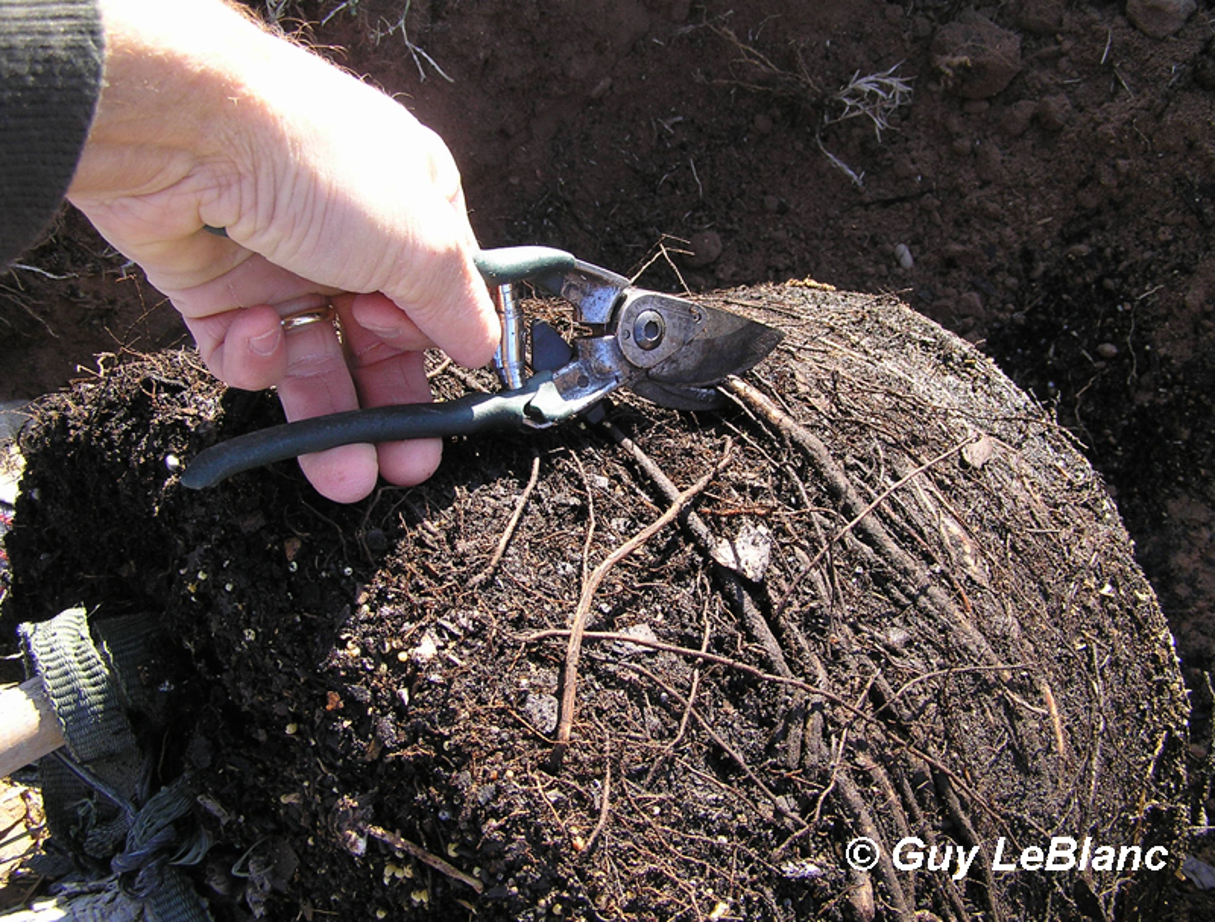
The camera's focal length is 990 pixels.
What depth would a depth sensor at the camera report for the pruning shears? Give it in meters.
0.348 m
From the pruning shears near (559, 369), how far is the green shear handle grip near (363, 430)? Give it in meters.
0.075 m
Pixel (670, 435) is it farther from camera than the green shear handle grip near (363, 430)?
Yes
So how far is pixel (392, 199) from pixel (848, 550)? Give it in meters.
0.191 m
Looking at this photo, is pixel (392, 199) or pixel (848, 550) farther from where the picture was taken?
Pixel (848, 550)
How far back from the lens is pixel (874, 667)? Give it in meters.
0.327 m
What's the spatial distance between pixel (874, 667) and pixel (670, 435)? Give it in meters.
0.107 m
